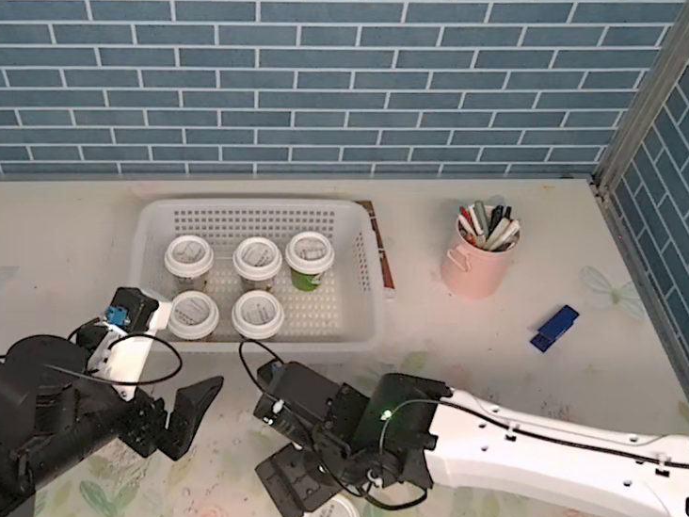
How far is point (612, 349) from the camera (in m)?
1.03
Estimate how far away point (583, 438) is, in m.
0.49
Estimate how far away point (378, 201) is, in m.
1.20
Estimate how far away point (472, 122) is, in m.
1.18
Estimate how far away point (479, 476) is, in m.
0.52
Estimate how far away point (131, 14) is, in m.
1.02
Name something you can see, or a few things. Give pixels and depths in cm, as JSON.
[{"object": "yogurt cup", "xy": [189, 258], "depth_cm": 102.3}, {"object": "pink pen holder cup", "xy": [474, 267], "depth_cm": 101.4}, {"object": "blue clip", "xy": [565, 316], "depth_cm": 103.0}, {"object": "pens in holder", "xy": [496, 229], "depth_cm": 102.6}, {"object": "red chopsticks packet", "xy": [389, 270], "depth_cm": 109.4}]
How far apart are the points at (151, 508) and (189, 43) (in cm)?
66.6
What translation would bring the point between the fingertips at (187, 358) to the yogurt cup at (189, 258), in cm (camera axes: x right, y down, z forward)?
-2.8, -9.0, 33.0
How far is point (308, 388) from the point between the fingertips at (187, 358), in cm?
14.3
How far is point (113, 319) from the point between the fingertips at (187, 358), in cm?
14.8
